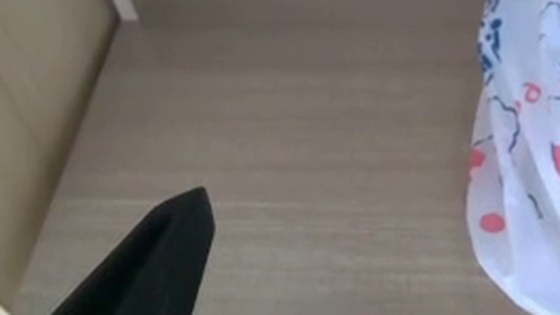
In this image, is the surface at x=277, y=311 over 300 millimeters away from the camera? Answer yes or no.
Yes
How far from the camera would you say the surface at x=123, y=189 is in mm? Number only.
536
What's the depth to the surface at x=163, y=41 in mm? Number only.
636
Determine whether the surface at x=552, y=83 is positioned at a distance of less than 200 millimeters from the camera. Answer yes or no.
No
